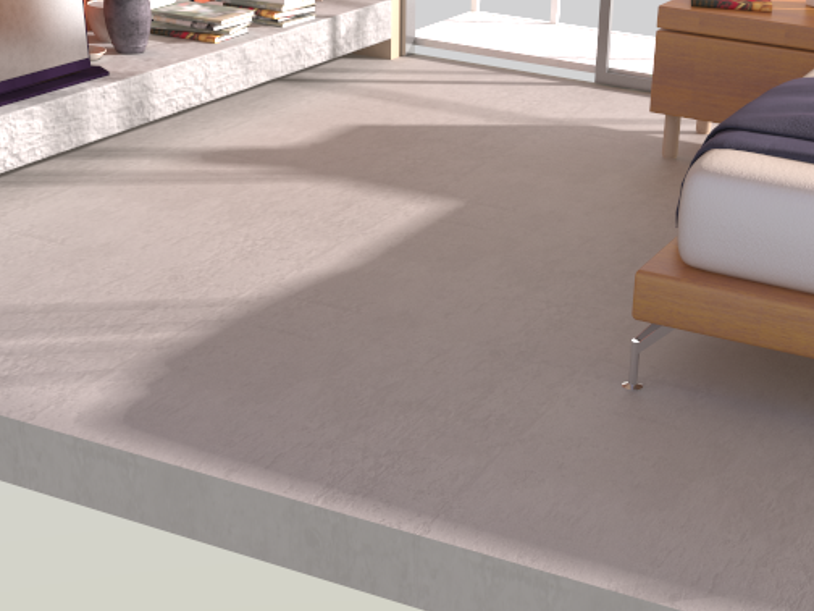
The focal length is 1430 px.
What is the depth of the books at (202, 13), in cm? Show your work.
Endpoints: (151, 13), (253, 16)
Real size ≈ 39.7 cm
Apparent size = √((253 − 151)² + (16 − 13)²) = 102 px
Depth = focal length × real size / apparent size = 1430 × 39.7 / 102 = 556.6 cm
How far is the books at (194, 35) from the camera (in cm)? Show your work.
Endpoints: (150, 33), (246, 33)
Real size ≈ 37.2 cm
Apparent size = 246 − 150 = 96 px
Depth = focal length × real size / apparent size = 1430 × 37.2 / 96 = 554.1 cm
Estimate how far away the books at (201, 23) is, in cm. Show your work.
Endpoints: (151, 19), (250, 23)
Real size ≈ 38.8 cm
Apparent size = √((250 − 151)² + (23 − 19)²) = 99 px
Depth = focal length × real size / apparent size = 1430 × 38.8 / 99 = 560.4 cm
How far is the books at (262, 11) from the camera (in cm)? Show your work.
Endpoints: (222, 5), (315, 11)
Real size ≈ 38.6 cm
Apparent size = √((315 − 222)² + (11 − 5)²) = 93 px
Depth = focal length × real size / apparent size = 1430 × 38.6 / 93 = 593.5 cm
